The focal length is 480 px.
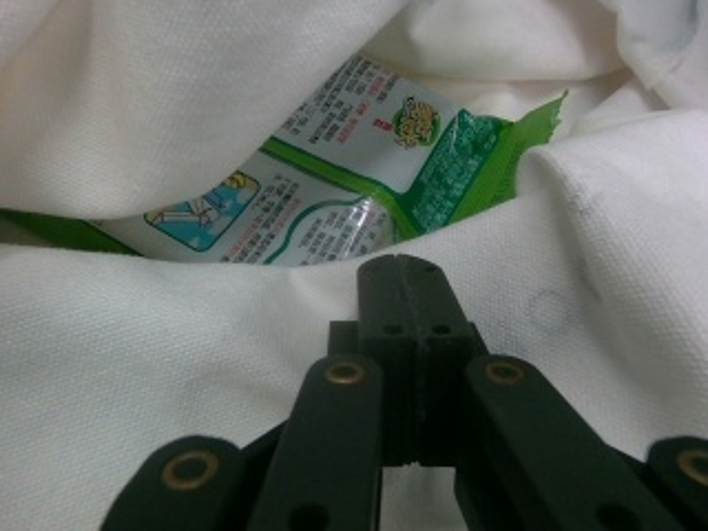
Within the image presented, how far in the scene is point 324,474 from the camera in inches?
2.09

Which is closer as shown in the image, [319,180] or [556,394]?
[556,394]

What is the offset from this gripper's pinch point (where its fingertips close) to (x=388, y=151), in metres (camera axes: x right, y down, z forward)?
(0.001, -0.041, 0.026)

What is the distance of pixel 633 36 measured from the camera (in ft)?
0.536

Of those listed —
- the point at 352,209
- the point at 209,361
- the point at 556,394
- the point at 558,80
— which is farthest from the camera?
the point at 558,80

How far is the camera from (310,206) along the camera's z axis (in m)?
0.132

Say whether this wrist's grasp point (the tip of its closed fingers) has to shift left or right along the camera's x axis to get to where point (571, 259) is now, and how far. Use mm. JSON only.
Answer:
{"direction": "right", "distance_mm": 34}

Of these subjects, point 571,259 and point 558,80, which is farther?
point 558,80

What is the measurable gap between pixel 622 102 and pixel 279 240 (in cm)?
13.4

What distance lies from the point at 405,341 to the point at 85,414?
6.6 centimetres

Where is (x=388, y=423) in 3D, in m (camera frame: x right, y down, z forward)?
(0.005, 0.025, 0.076)

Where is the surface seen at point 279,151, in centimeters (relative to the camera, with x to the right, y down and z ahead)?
(-2.1, -3.3, 13.7)

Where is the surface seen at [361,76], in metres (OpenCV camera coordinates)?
(0.002, -0.059, 0.149)

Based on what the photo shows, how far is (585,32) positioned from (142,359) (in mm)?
180

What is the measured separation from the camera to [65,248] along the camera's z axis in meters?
0.123

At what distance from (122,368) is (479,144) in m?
0.120

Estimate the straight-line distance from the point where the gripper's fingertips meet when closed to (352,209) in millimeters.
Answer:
31

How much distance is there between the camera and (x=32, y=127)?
0.102m

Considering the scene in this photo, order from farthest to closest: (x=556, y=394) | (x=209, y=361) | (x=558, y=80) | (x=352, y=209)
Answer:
1. (x=558, y=80)
2. (x=352, y=209)
3. (x=209, y=361)
4. (x=556, y=394)

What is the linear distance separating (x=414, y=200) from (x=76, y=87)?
0.290ft

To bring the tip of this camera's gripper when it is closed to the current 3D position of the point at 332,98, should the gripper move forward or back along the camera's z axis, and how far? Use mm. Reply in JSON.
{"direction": "forward", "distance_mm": 32}

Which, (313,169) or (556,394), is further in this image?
(313,169)

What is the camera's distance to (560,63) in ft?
0.570

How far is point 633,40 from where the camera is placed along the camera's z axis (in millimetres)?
164

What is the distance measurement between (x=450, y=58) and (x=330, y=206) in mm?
78

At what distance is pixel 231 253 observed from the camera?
0.123 meters

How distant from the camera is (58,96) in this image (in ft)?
0.333
